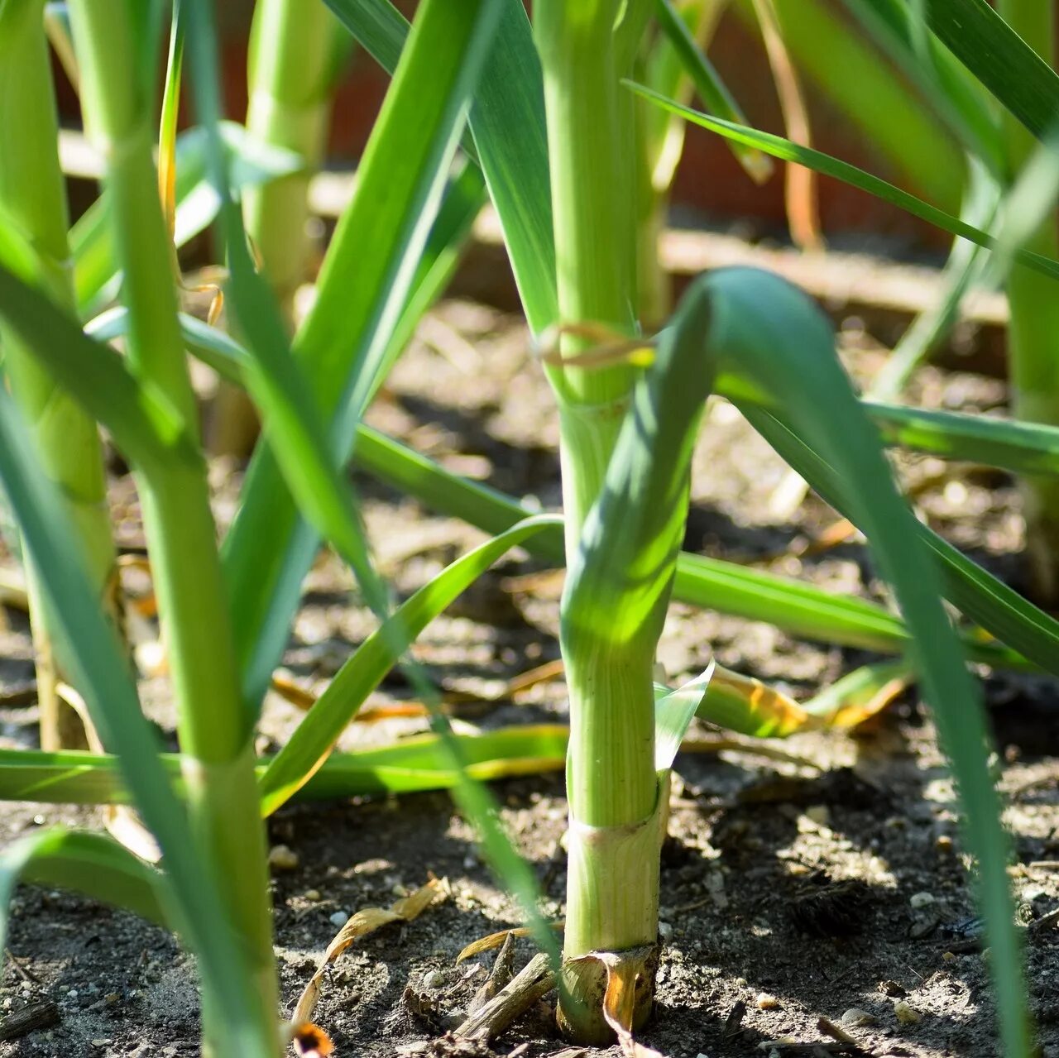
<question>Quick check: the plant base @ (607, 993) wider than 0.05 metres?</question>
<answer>no</answer>
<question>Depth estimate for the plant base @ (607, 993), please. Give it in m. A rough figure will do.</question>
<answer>I'd estimate 0.40 metres.</answer>
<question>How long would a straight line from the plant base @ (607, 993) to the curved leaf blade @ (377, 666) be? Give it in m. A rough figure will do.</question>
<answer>0.08 metres or so.</answer>
